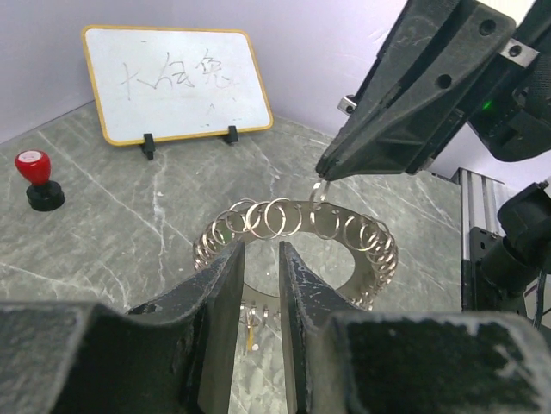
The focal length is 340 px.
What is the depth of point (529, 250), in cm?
39.9
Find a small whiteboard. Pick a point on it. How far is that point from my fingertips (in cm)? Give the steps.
Where the fingertips would meet: pixel (277, 251), depth ≈ 14.9 cm
Small whiteboard: pixel (170, 84), depth ≈ 58.2 cm
Forward = object depth - fingertip depth = 58.2 - 14.9 = 43.3 cm
Right of the fingertips ≈ -18.1 cm
Down from the fingertips ≈ -23.6 cm
Total distance = sqrt(forward^2 + right^2 + down^2) = sqrt(43.3^2 + (-18.1)^2 + (-23.6)^2) = 52.5 cm
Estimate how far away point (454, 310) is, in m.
0.441
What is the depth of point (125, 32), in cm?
56.8
